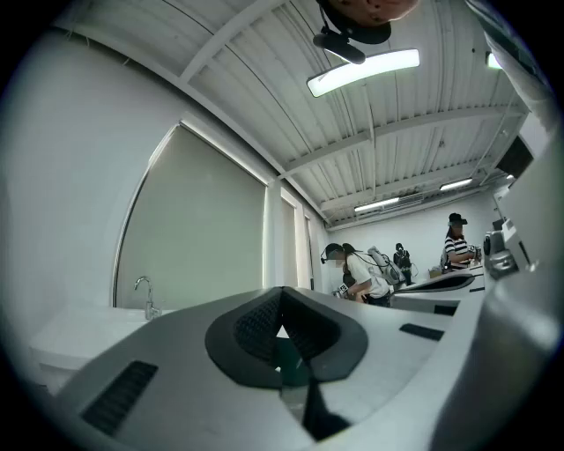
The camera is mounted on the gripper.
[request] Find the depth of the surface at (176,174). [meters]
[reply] 1.006 m
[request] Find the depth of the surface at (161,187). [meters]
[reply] 0.881 m
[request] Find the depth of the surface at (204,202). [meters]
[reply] 1.221 m
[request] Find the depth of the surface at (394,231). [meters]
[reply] 3.316 m
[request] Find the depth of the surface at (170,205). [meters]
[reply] 0.931 m
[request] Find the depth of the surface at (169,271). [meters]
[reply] 0.819 m
